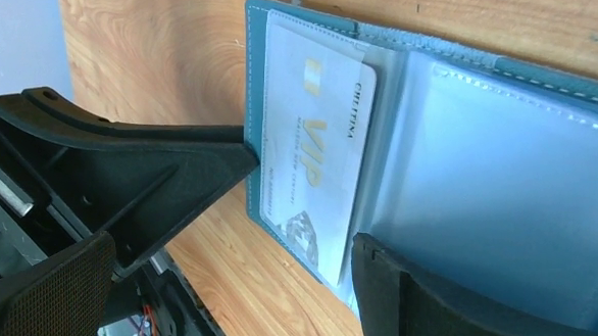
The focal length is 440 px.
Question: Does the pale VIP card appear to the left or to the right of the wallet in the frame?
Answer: Left.

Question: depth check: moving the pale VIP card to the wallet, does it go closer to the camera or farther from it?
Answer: Closer.

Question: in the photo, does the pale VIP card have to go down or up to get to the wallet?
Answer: Down.

